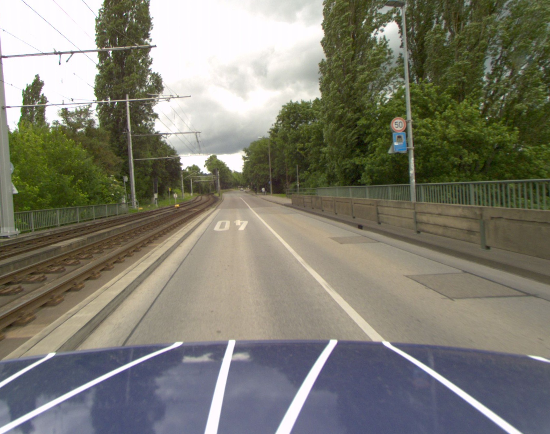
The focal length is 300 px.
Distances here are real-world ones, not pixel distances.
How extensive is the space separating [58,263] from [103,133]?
23.2 metres

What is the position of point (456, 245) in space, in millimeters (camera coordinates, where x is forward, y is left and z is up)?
(7122, -3765, -554)

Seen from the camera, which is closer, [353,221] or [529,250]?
[529,250]

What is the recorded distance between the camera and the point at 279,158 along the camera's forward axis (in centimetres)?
5948

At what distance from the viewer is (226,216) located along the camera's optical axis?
18889 millimetres

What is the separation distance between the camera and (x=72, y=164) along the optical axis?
16.6m

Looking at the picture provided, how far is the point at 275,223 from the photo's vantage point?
14.8 metres

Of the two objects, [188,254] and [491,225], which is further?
[188,254]

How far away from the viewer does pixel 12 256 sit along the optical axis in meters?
8.71

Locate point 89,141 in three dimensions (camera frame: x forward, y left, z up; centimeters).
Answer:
(2411, 1648, 661)

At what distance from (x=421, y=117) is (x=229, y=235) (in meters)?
21.6

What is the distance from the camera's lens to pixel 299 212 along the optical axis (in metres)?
21.0

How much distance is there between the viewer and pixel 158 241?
10.0m

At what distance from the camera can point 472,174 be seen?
27.4 metres

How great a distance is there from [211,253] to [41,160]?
48.4 ft

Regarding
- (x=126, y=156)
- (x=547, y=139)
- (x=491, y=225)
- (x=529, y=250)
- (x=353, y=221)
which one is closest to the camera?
(x=529, y=250)

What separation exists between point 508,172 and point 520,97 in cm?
716

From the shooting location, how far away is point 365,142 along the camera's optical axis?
1119 inches

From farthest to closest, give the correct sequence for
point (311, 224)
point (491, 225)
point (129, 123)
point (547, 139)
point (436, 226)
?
point (129, 123) > point (547, 139) > point (311, 224) > point (436, 226) > point (491, 225)

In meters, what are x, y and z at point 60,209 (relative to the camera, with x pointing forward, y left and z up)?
(16.00, 12.62, 0.39)

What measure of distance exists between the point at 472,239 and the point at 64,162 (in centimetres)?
2183

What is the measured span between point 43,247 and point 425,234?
12.6 metres

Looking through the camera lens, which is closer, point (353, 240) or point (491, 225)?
point (491, 225)
